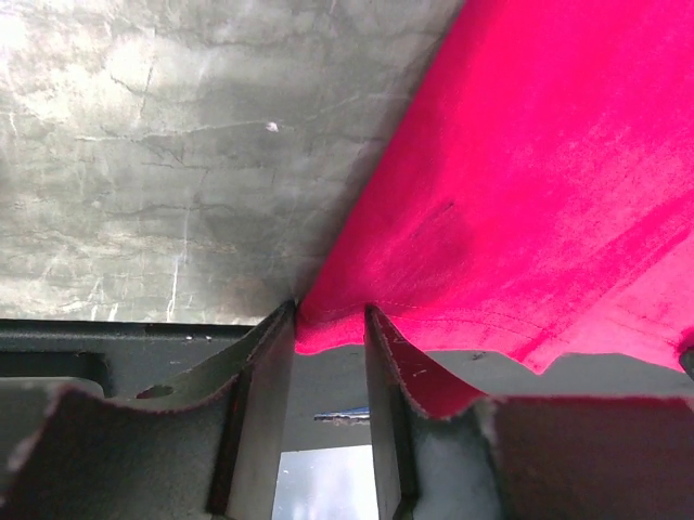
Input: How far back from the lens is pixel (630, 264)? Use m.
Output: approximately 0.149 m
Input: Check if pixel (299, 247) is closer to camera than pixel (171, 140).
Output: no
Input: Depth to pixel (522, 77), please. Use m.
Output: approximately 0.091 m
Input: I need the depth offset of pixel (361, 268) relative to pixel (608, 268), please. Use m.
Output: approximately -0.021 m
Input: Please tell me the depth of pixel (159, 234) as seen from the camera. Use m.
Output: approximately 0.112 m
